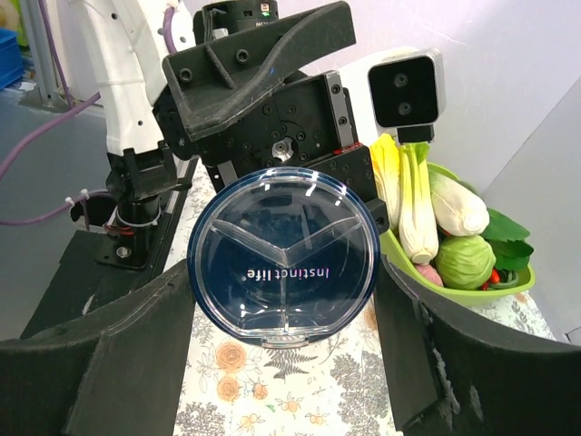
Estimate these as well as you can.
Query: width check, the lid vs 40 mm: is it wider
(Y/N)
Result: Y
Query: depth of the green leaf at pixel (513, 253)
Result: 621 mm
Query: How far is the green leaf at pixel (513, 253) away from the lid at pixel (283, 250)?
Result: 628 mm
